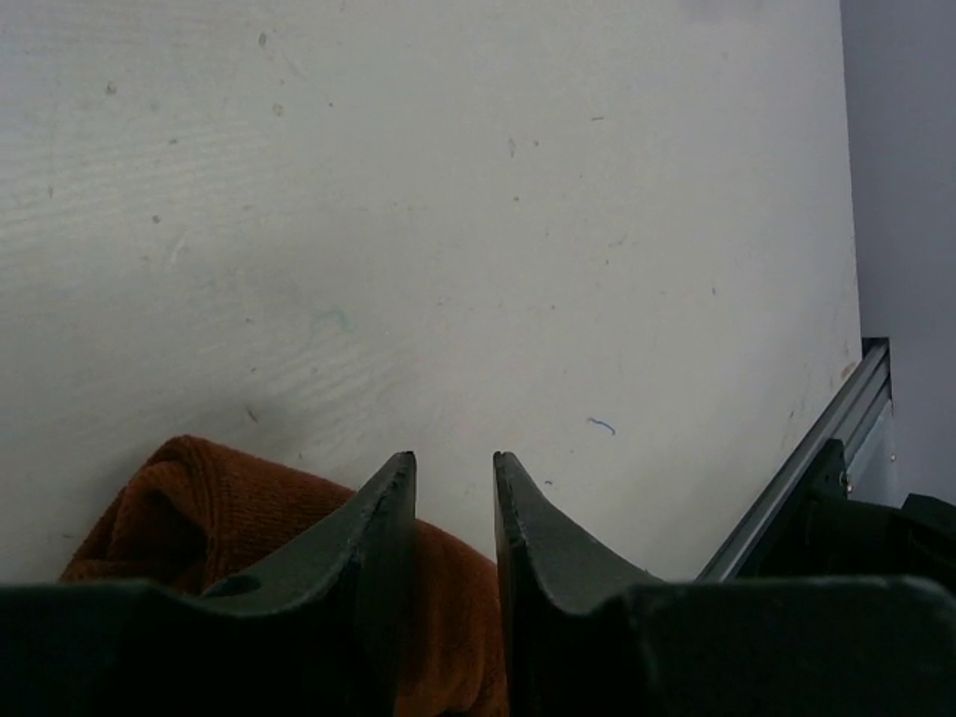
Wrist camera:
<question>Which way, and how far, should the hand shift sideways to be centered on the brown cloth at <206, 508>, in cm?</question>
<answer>5.5 centimetres to the left, approximately.</answer>
